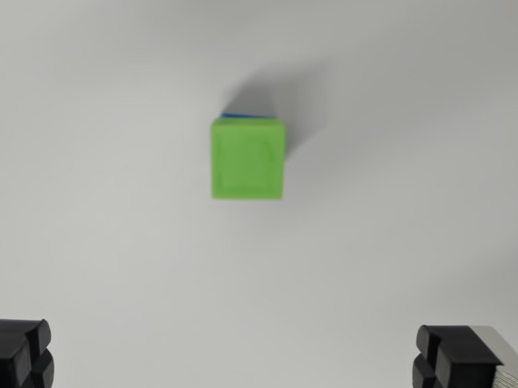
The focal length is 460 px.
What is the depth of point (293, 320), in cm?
49.2
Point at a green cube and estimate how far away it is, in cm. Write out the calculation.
Pixel: (247, 144)
Opposite edges: (211, 158), (284, 158)
Size in pixels = 284 - 211 = 73 px
Physical size: about 5.3 cm
Distance from the camera = focal length * physical size / size in pixels = 460 * 5.3 / 73 = 33.4 cm
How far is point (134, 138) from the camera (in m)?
0.437
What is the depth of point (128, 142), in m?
0.438
